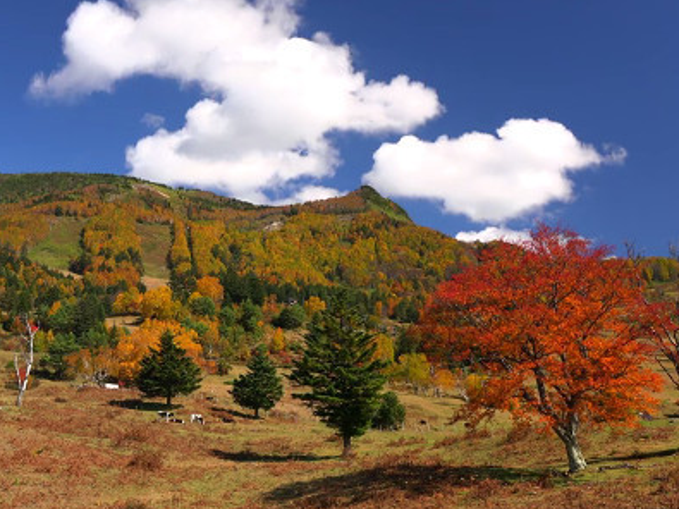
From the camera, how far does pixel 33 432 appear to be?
50607 millimetres

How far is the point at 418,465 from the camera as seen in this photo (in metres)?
34.4

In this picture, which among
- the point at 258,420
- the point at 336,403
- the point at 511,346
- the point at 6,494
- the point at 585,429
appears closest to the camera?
the point at 511,346

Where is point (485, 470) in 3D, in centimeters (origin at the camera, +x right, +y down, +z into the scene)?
(785, 1160, 3030)

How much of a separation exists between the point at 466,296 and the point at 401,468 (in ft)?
46.0

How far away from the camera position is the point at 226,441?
5827 centimetres

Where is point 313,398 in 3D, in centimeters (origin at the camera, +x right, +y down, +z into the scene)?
(-224, 1249, 4868)

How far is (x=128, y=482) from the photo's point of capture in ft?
118

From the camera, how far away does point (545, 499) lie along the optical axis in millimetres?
21581

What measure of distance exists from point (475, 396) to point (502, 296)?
15.1ft

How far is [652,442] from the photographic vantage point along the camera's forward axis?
3084 centimetres

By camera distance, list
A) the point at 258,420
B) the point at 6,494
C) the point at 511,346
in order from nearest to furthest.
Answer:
the point at 511,346, the point at 6,494, the point at 258,420

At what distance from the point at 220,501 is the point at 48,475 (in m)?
13.0

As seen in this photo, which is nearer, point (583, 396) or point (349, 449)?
point (583, 396)

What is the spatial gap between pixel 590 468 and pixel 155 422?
173 feet

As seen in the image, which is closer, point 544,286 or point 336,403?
point 544,286

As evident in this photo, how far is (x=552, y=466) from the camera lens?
29187 mm

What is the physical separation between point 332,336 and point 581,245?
28.0 meters

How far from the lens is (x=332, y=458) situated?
48.4m

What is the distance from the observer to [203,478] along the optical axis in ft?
127

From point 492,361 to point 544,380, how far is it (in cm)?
232

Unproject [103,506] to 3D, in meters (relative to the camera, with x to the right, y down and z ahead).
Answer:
(-11.98, 12.82, 28.45)
